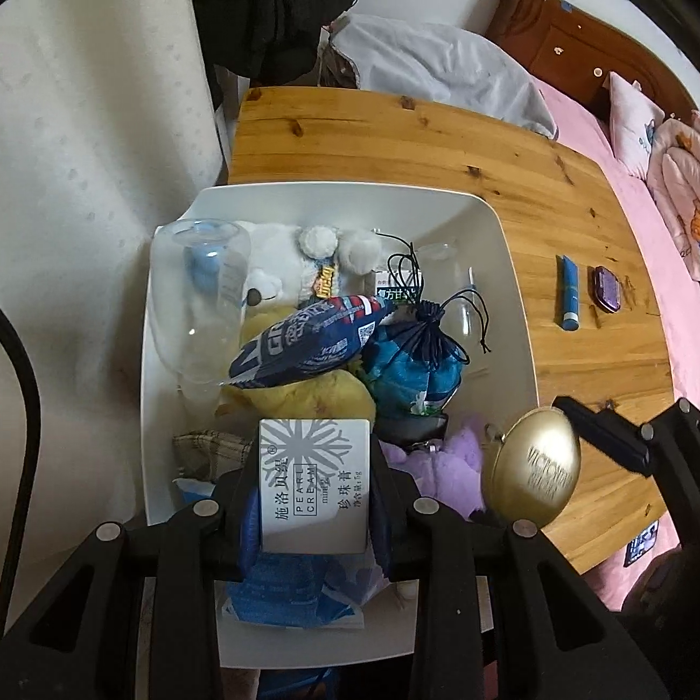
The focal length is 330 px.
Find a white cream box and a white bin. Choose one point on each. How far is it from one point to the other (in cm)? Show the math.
White cream box: pixel (314, 485), depth: about 9.2 cm
White bin: pixel (517, 302), depth: about 18.2 cm
Gap across the image: about 15.2 cm
Depth gap = 18.2 - 9.2 = 9.0 cm
Total distance = sqrt(gap across the image^2 + depth gap^2) = sqrt(15.2^2 + 9.0^2) = 17.7 cm
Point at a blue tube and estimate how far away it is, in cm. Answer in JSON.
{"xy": [568, 294], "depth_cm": 27.5}
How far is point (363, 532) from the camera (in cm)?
8.9
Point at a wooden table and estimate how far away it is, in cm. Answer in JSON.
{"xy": [420, 146], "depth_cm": 31.4}
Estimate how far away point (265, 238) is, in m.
0.24
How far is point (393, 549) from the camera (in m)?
0.07
